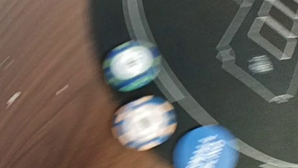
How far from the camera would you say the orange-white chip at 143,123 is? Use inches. 6.7 inches
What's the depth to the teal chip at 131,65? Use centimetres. 18.2 centimetres
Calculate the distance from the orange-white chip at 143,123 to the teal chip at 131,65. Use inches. 2.0 inches
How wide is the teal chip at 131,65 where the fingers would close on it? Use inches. 2.2 inches
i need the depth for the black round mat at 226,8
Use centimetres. 20.1 centimetres
